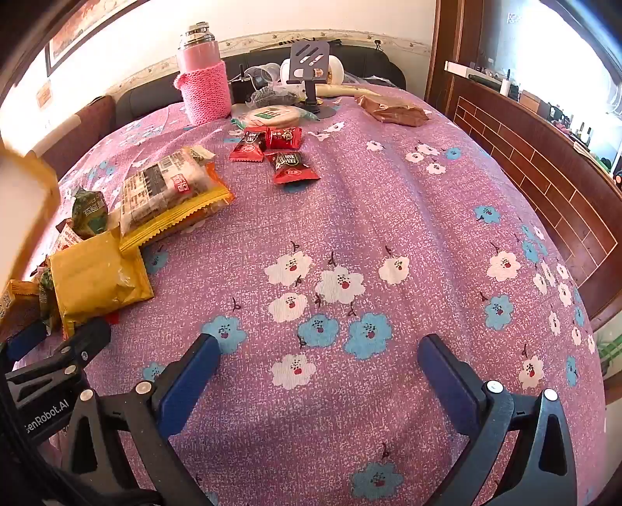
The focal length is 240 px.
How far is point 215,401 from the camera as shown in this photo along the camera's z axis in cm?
9.5

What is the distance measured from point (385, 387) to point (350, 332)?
3.3 cm

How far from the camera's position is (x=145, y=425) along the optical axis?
0.044m

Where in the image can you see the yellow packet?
(97, 276)

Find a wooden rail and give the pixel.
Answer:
(544,171)

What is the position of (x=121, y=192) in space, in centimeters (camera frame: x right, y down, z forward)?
(-15.9, -6.1, 13.9)

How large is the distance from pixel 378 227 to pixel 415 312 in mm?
66

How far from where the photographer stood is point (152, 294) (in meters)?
0.126

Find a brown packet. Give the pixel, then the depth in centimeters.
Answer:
[393,111], 26.2 centimeters

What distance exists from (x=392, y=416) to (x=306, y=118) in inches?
12.75

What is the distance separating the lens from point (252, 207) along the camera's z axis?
17.6cm

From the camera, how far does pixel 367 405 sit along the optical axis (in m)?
0.095

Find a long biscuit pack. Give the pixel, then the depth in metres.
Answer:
(167, 187), 0.136 metres

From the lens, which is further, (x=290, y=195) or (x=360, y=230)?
(x=290, y=195)

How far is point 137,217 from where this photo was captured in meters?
0.121

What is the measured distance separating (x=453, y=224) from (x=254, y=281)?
0.484 ft

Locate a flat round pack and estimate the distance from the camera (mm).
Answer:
(271, 115), 269 mm

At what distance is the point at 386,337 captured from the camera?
115mm

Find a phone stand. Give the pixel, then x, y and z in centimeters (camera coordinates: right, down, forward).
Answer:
(311,65), at (-0.9, -29.5, 25.8)

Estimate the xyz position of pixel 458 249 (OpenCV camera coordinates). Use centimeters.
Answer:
(9.9, -1.3, 14.6)

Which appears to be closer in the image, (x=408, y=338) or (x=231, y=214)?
(x=408, y=338)

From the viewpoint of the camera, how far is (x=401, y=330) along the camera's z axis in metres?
0.117
